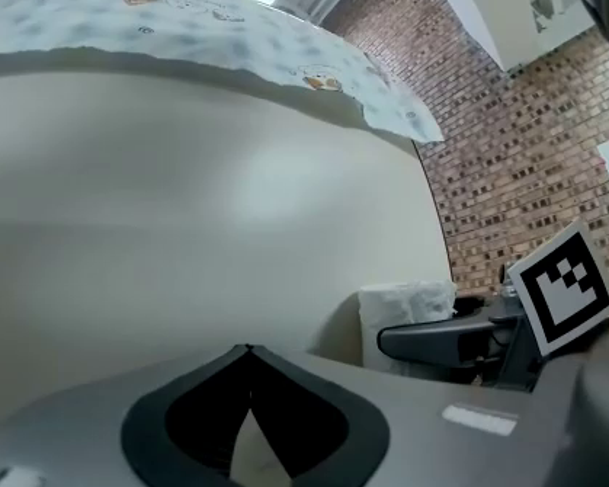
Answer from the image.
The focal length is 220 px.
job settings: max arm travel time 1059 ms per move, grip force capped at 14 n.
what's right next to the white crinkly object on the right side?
a dark gripper-like device is right next to it.
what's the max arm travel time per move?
it's 1059 ms per move.
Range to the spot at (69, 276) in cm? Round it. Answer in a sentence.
The camera is 10 cm from the spot at (69, 276).
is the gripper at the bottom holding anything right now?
it doesn't look like it's gripping any object.
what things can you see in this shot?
there's a patterned sheet with a ragged edge, a pale smooth surface, a brick-patterned surface, a white crinkly object, a dark gripper-like device and a black and white square marker.
